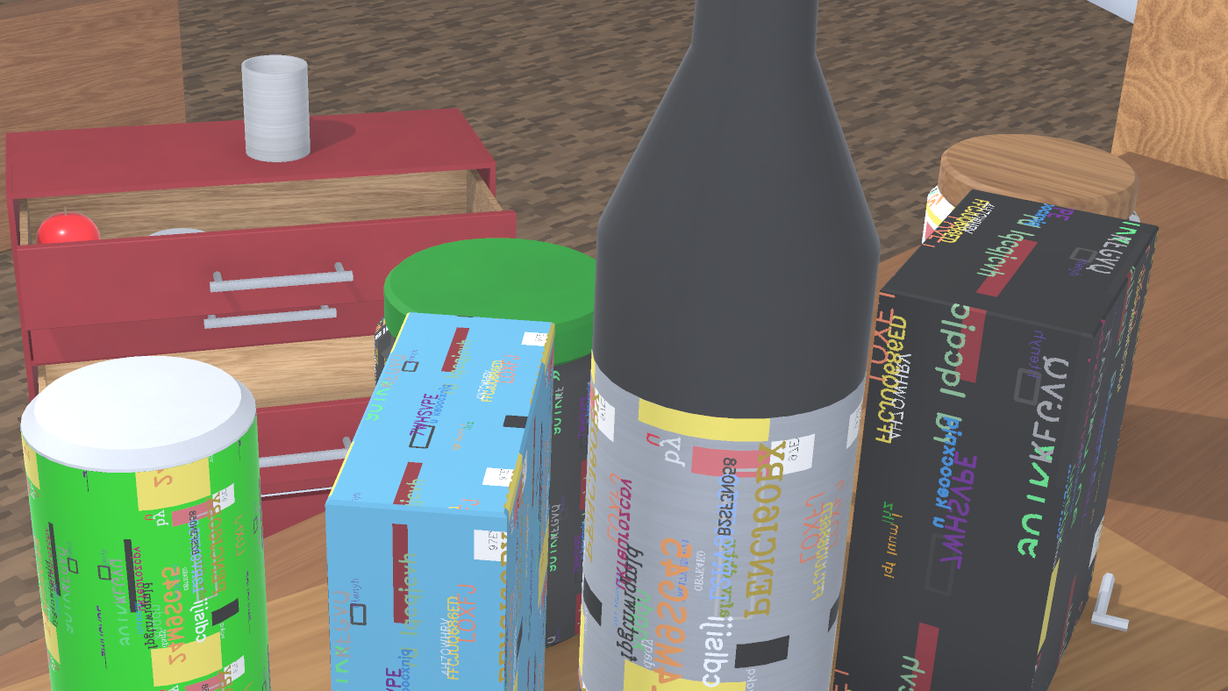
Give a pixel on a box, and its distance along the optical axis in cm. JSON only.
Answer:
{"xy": [989, 445], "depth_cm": 53.8}

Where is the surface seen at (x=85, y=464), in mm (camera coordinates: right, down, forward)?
(-144, 32, 483)

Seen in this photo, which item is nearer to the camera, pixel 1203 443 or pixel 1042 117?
pixel 1203 443

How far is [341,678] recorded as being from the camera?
0.377 meters

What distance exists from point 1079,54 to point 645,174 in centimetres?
416.3

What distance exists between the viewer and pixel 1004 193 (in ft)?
2.284

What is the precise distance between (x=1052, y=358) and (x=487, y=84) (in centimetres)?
353.3

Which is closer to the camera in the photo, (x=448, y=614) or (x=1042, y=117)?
(x=448, y=614)

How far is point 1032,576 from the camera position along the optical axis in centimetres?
54.9

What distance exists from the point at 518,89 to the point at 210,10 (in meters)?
0.958

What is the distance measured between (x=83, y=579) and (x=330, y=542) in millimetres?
168

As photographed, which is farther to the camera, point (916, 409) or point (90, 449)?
point (916, 409)

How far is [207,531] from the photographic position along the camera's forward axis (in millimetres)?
502

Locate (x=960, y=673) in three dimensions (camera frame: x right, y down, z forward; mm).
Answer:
(113, 106, 574)

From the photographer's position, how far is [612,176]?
11.418ft

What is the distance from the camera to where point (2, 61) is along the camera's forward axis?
2901mm

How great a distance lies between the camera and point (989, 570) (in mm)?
555

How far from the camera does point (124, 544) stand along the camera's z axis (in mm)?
493
